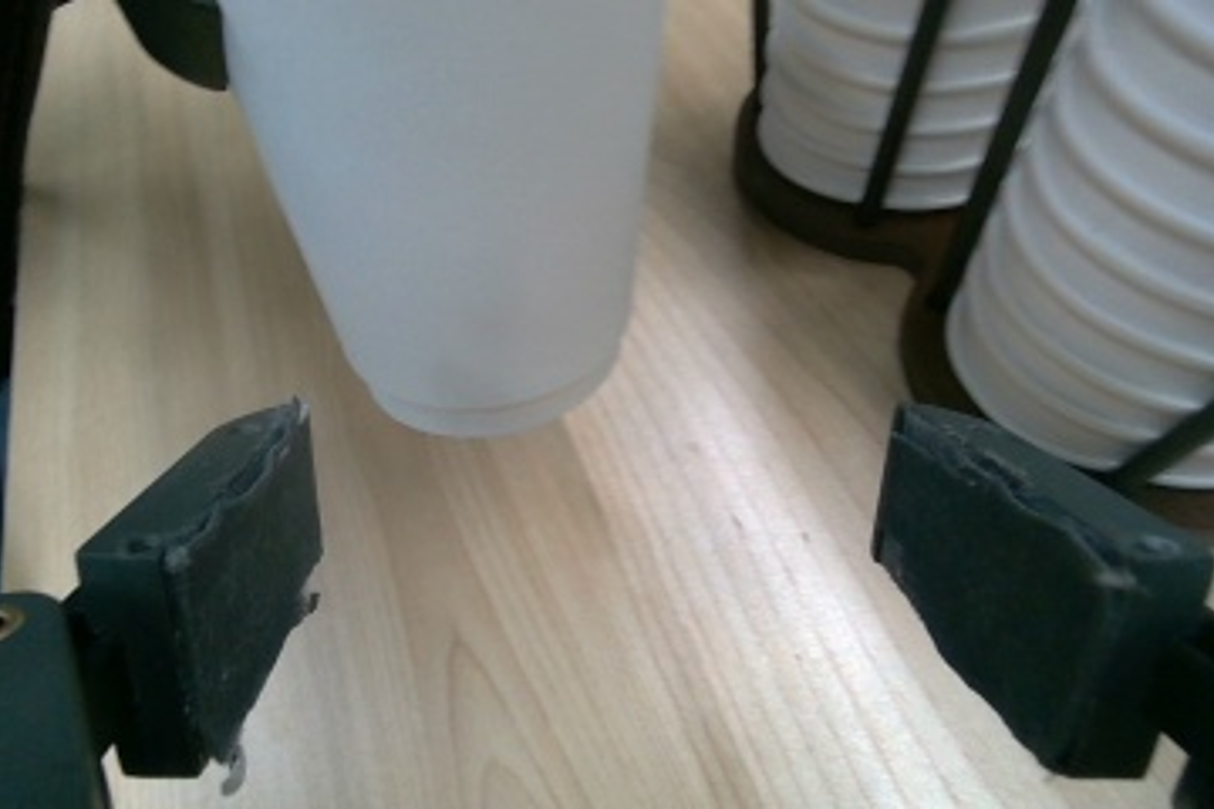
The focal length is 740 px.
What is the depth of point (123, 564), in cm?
6.1
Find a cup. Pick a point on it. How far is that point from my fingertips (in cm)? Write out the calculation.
Where the fingertips would meet: pixel (596, 446), depth ≈ 11.2 cm
Cup: pixel (453, 112), depth ≈ 9.7 cm
Forward = object depth - fingertip depth = 9.7 - 11.2 = -1.5 cm
Right of the fingertips ≈ -2.0 cm
Down from the fingertips ≈ -4.5 cm
Distance = √(forward² + right² + down²) = √((-1.5)² + (-2.0)² + (-4.5)²) = 5.1 cm
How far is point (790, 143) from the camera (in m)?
0.23
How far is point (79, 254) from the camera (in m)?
0.30
